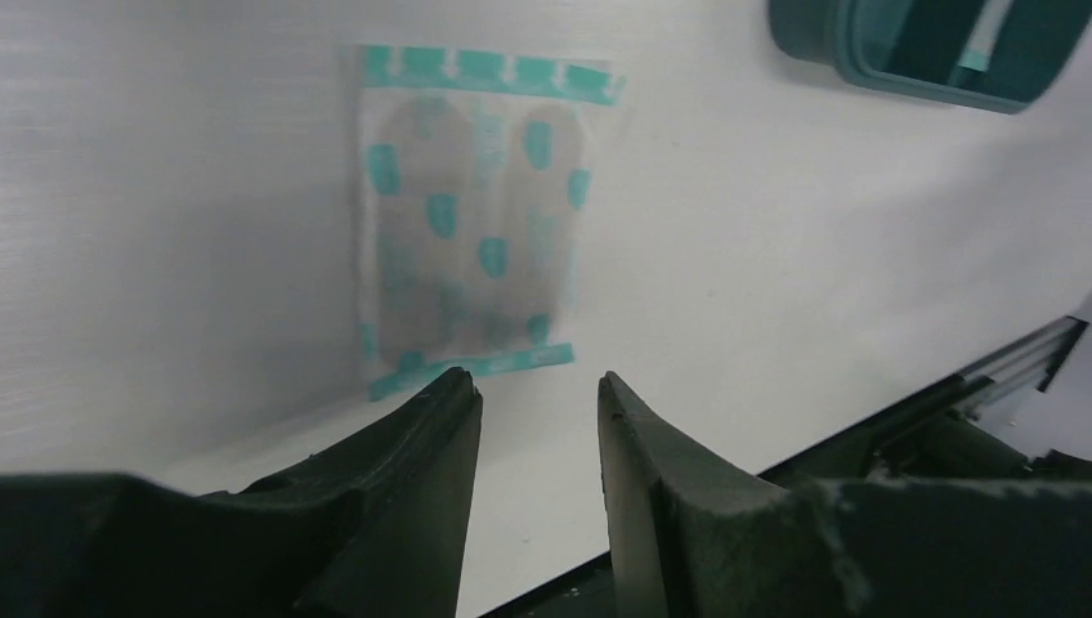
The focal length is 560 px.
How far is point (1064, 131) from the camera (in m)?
0.33
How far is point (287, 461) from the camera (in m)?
0.15
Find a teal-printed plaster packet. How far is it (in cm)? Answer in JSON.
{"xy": [479, 119], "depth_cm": 13.1}
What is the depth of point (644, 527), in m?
0.07
